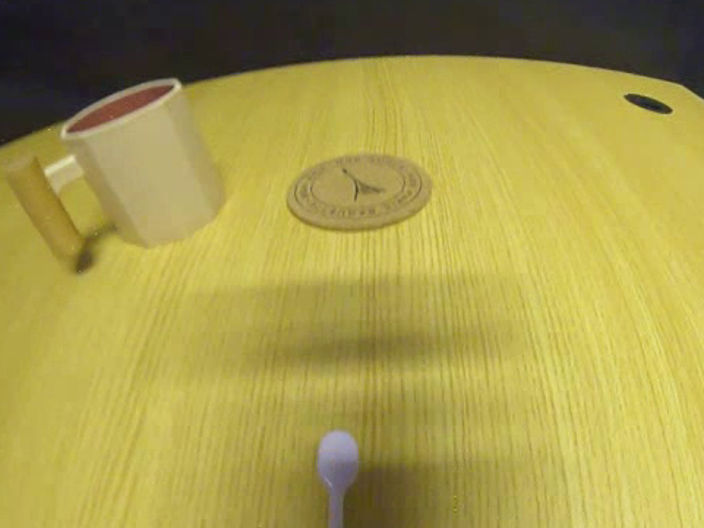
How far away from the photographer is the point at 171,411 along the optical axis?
0.652 feet

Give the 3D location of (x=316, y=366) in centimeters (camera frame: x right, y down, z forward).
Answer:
(-1.6, 5.3, 21.1)

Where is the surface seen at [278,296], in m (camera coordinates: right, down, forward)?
(-0.039, 0.019, 0.250)

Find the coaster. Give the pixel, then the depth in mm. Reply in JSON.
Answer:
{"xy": [357, 193], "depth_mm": 313}

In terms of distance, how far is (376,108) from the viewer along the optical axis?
426 mm

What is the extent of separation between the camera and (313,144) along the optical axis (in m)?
0.382

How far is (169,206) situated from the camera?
277 mm

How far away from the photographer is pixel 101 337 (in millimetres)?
244

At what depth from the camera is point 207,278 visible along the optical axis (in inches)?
10.54

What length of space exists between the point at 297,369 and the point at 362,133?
0.841 ft

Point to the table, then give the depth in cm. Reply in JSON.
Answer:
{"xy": [618, 398], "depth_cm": 17.9}

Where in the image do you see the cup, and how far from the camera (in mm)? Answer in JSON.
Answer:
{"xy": [144, 163], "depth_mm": 251}

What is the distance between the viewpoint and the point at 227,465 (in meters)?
0.175

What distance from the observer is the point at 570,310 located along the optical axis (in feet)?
0.722

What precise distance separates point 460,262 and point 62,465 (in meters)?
0.242

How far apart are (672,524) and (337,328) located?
186mm

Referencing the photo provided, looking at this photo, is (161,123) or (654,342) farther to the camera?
(161,123)

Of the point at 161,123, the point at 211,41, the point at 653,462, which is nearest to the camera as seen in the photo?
the point at 653,462

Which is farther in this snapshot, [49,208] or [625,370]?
[49,208]

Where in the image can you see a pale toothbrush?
[335,484]

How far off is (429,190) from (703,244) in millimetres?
191
